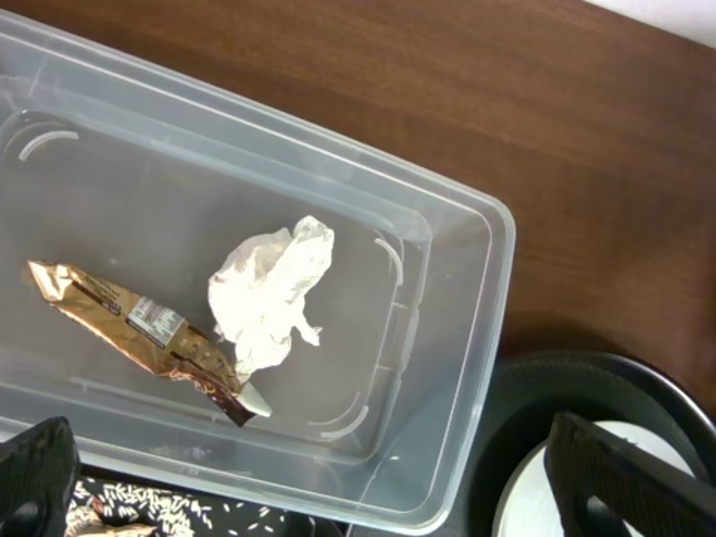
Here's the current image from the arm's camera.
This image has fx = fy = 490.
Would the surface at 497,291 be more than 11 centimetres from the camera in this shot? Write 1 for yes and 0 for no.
1
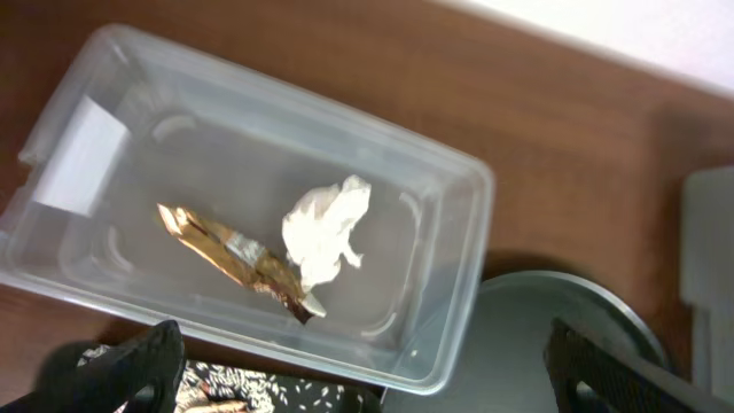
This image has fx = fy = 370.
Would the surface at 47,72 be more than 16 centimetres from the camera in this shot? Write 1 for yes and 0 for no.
1
